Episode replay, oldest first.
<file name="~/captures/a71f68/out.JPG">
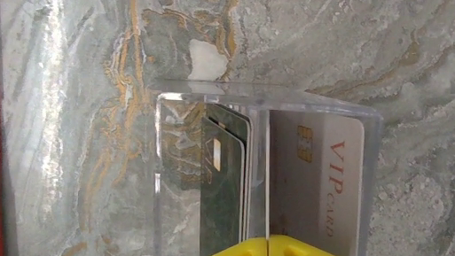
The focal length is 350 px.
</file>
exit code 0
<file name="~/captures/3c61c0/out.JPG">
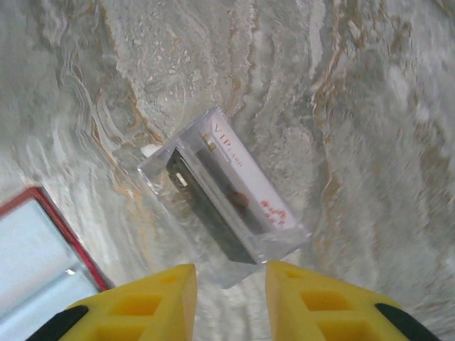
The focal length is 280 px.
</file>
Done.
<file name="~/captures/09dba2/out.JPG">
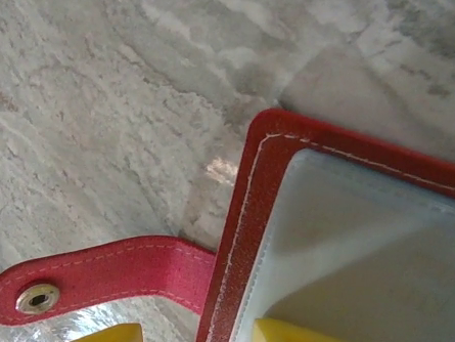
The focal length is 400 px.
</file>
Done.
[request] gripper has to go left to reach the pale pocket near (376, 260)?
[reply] nope
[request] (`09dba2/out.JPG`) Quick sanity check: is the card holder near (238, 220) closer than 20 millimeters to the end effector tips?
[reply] nope
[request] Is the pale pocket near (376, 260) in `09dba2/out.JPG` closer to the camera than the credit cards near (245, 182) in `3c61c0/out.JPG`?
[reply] yep
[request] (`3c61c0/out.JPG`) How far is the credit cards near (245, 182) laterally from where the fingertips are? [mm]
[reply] right by 11 millimeters
